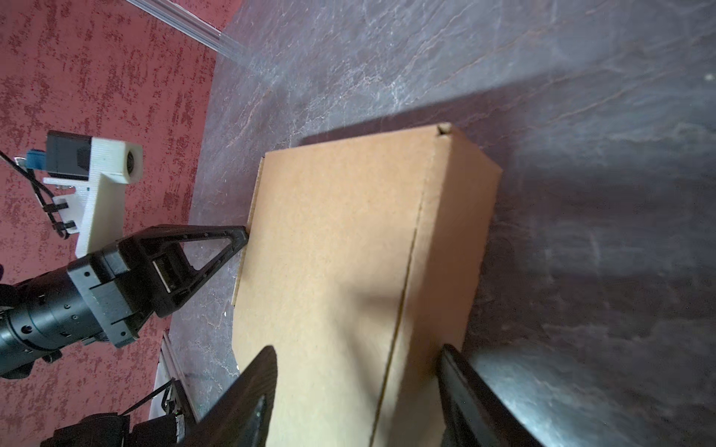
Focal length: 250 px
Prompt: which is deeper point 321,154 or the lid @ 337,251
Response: point 321,154

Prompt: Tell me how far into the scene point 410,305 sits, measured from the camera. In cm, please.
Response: ~8.7 centimeters

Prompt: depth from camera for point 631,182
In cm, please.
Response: ~9.4 centimeters

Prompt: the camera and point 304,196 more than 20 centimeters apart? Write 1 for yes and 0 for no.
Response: 0

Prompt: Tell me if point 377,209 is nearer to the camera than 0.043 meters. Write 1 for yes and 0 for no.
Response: 0

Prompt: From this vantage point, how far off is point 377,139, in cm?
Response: ~11.5 centimeters

